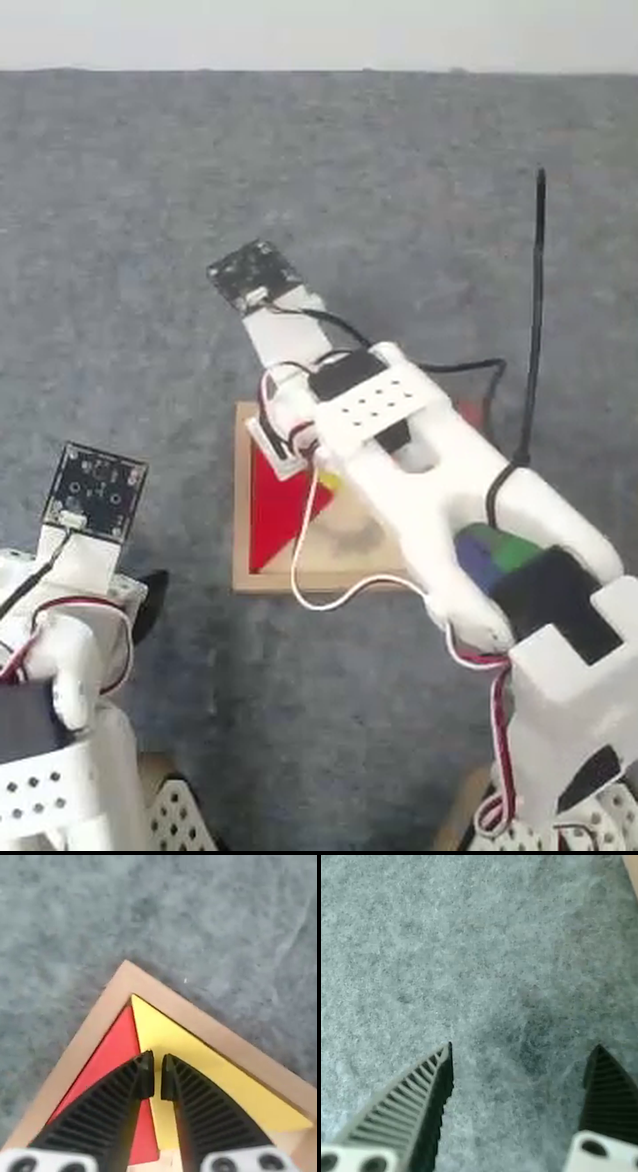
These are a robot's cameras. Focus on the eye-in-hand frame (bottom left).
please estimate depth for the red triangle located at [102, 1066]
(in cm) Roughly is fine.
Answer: 13 centimeters.
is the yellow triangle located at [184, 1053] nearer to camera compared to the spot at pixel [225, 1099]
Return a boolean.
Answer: False
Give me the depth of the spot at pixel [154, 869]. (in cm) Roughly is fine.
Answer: 13 centimeters.
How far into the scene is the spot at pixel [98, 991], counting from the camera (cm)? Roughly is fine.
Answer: 13 centimeters.
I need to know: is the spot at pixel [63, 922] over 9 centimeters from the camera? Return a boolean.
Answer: True
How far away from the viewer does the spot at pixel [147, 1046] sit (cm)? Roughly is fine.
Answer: 12 centimeters.
